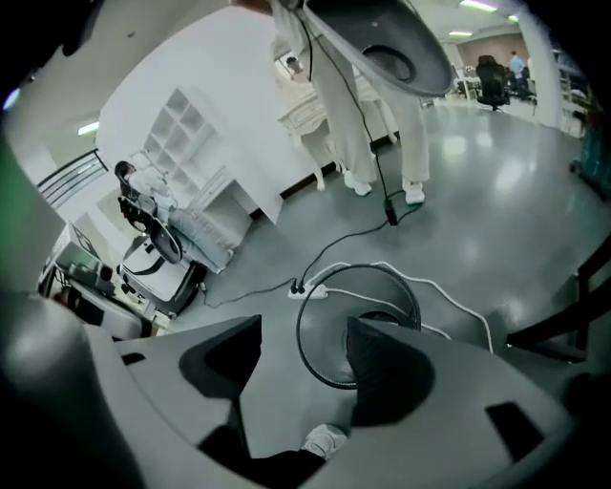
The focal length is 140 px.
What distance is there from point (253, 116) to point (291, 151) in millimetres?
568

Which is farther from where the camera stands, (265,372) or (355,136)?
(355,136)

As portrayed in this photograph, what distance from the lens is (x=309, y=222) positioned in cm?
107.8

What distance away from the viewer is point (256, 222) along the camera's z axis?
6.139 ft

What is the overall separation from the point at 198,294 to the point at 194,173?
1.497 m

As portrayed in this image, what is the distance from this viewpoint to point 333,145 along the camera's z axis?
42.79 inches

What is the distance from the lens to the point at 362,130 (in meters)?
0.568

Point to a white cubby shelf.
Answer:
[186, 133]

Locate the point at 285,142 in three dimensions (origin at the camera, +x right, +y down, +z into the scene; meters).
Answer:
(-0.197, -1.157, 1.383)

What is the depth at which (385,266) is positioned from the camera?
519 mm

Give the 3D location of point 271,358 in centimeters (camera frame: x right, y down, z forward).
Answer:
(-13.6, 47.1, 51.6)

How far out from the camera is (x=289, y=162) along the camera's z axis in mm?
1537

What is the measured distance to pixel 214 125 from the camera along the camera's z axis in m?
1.050

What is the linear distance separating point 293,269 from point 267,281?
7.92 inches

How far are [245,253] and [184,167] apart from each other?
134.0 centimetres

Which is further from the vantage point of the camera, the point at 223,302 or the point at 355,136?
the point at 223,302

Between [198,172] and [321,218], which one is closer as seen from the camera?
[321,218]

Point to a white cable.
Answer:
(445,294)

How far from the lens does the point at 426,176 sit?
0.517 m
